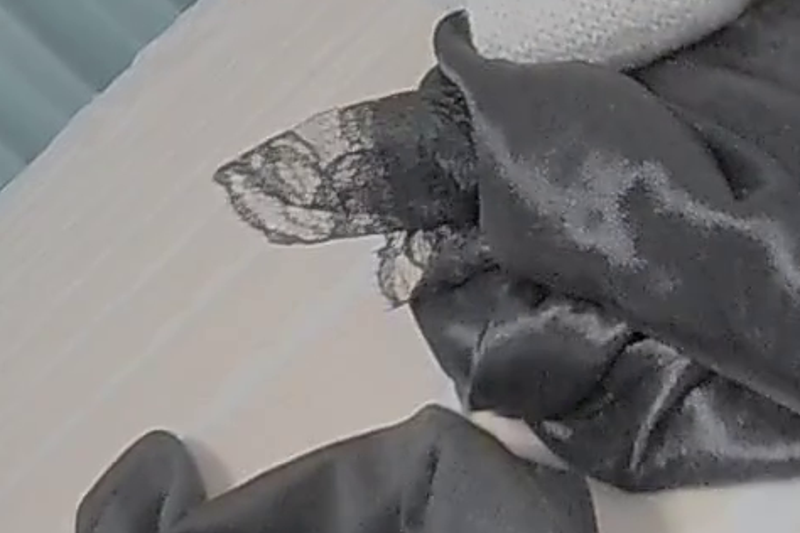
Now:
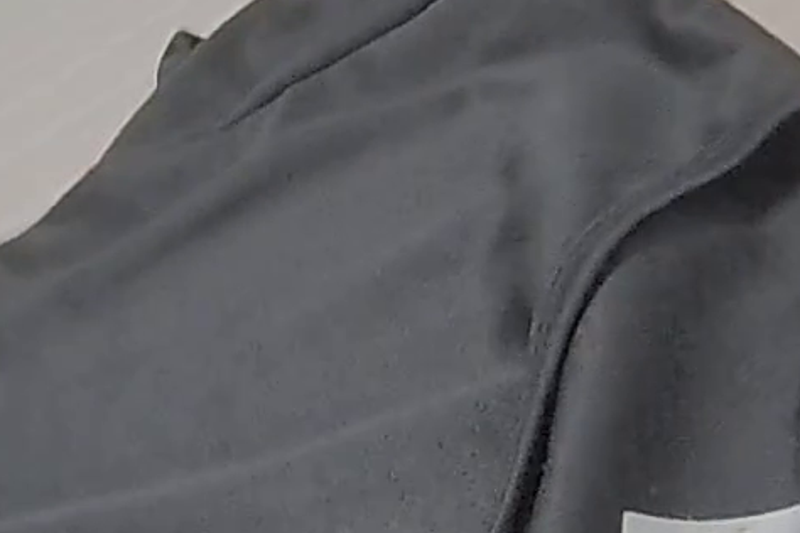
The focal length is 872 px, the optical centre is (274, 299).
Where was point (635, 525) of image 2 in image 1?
out of view
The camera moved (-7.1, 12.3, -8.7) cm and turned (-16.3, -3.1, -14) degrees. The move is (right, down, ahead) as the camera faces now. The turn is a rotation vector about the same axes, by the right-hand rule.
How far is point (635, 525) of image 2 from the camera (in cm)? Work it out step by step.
Match in image 1: out of view, so can't triangulate
Depth by eye ≈ 12.4 cm
